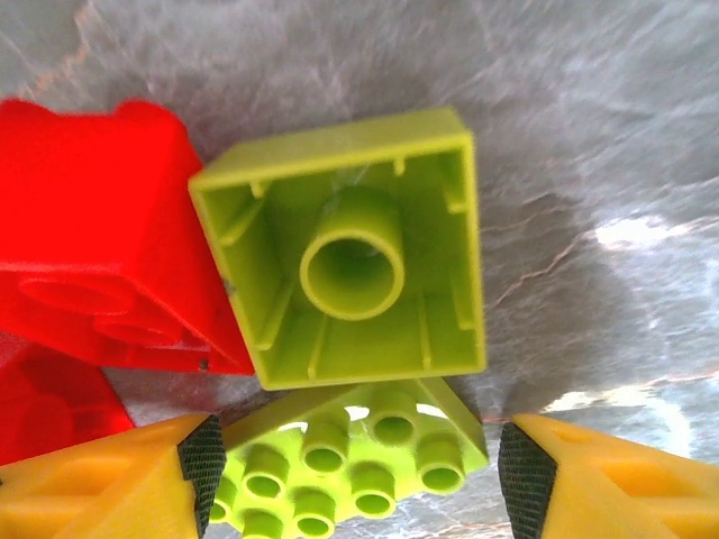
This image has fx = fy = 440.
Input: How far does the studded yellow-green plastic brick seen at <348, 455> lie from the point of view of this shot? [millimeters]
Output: 89 mm.
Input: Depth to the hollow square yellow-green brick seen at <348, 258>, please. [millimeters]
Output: 68 mm.
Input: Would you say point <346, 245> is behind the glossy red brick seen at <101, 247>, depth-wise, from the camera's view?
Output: Yes.
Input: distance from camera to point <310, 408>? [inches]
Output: 3.3 in.
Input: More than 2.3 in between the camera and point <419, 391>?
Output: Yes.
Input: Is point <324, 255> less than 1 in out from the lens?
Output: No.
